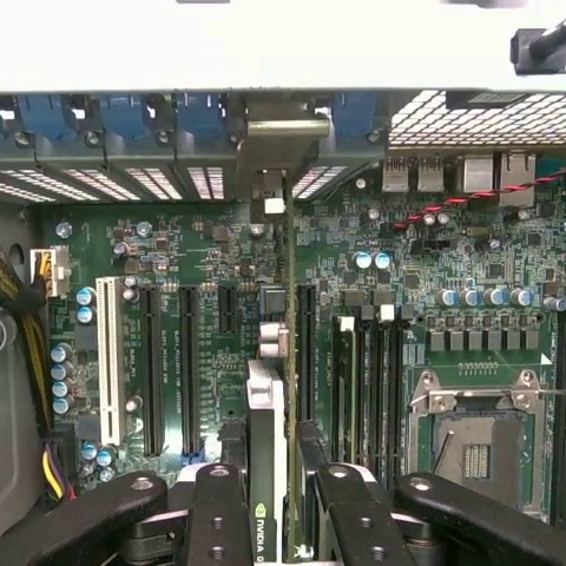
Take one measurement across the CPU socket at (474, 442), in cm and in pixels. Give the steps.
True size: about 7.7 cm
Edge pixels: (408, 442), (544, 442)
Apparent size = 544 - 408 = 136 px
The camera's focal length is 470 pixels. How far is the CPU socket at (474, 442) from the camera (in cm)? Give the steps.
Depth = focal length * true size / apparent size = 470 * 7.7 / 136 = 26.6 cm
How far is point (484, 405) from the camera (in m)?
0.251
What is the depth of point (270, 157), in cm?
14.1
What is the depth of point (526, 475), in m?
0.256
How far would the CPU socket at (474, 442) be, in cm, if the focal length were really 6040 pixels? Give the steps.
Depth = focal length * true size / apparent size = 6040 * 7.7 / 136 = 342.0 cm
